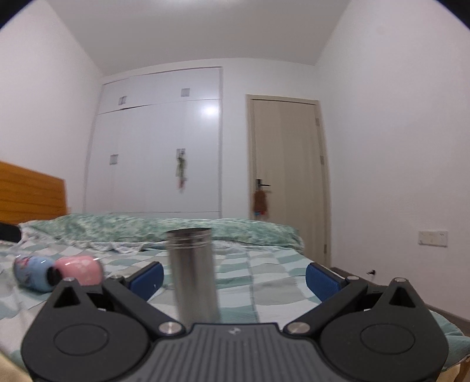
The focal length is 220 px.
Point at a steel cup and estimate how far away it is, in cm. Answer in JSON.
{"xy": [194, 273], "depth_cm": 25.8}
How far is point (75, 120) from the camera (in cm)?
191.1
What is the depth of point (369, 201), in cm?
161.4
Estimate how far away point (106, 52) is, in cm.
186.2
